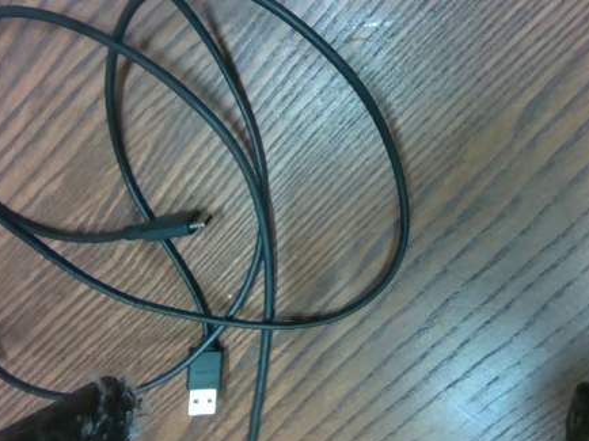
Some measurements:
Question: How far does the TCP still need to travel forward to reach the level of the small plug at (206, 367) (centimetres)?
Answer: 8.7 cm.

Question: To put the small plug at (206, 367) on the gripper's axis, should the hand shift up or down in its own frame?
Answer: Down.

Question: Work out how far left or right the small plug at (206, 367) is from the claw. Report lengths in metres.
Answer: Left by 0.069 m.

